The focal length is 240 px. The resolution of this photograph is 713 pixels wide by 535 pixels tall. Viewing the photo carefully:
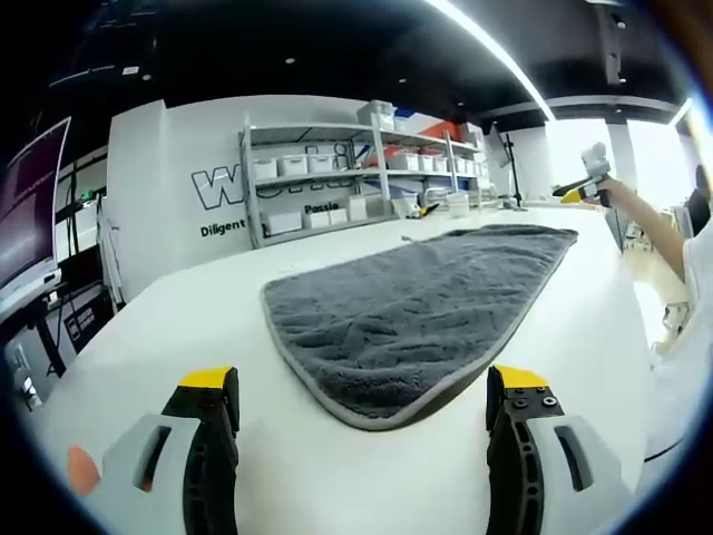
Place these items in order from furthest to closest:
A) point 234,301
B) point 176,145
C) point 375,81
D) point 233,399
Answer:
point 375,81 > point 176,145 > point 234,301 > point 233,399

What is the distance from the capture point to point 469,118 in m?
4.30

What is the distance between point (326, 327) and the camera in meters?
0.21

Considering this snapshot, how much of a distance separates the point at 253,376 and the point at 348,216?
9.012ft

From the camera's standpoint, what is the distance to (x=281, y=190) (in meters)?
2.62

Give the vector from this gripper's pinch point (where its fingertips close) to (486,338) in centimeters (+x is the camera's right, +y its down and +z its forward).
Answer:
(9.9, 0.5, 3.3)

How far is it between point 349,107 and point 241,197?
2099mm

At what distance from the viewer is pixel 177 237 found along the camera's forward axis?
197.5 cm

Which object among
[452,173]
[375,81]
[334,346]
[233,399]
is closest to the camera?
[233,399]

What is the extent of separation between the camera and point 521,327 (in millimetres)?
163

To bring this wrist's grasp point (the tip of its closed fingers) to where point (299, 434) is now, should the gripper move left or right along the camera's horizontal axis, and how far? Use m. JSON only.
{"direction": "left", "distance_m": 0.031}

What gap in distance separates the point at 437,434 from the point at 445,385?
0.105 feet

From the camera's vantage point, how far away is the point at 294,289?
334 mm

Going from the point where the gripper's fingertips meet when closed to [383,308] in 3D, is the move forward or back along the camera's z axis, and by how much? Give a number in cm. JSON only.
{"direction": "forward", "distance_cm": 9.4}

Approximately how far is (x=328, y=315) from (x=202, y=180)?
270.8 centimetres

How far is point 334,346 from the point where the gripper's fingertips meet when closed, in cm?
5.4

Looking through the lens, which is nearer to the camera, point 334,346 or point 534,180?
point 334,346

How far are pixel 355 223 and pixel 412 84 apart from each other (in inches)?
101.79

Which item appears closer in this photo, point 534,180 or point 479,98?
point 479,98

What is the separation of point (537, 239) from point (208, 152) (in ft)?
9.67

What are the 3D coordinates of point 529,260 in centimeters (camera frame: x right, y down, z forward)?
(26.4, -0.9, 29.9)

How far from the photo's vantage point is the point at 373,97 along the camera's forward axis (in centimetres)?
308.8

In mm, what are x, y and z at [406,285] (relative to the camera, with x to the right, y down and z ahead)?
(57, 25, 293)

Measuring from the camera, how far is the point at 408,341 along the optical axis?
16.9 cm

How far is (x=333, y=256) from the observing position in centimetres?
56.1

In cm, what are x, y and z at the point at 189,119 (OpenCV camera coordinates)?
(-198.8, -170.7, 179.6)

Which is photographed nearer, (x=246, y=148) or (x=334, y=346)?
(x=334, y=346)
